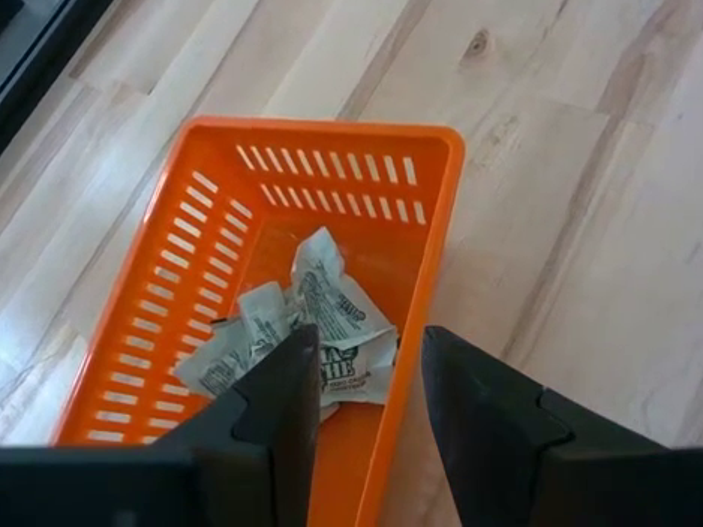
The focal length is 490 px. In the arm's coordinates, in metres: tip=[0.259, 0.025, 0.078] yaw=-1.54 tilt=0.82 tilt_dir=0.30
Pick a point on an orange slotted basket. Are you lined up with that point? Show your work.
Orange slotted basket: pixel (168, 288)
Spot straight below the gripper: (392, 371)
Gap right in the image: about -0.091 m
Gap up in the image: about 0.043 m
Image right, in the arm's axes = (cos(yaw), sin(yaw)) = (cos(-1.54), sin(-1.54)) = (0.031, -1.000)
Image up, in the arm's axes = (-sin(yaw), cos(yaw)) = (1.000, 0.031)
Move = gap right * image right + gap up * image up = -0.091 * (0.031, -1.000) + 0.043 * (1.000, 0.031) = (0.040, 0.092) m
Target = tip + move = (0.259, 0.025) + (0.040, 0.092) = (0.299, 0.117) m
Length of the move = sqrt(0.040^2 + 0.092^2) = 0.100 m
Lined up (within 0.02 m)? 0.100 >= 0.02, so no
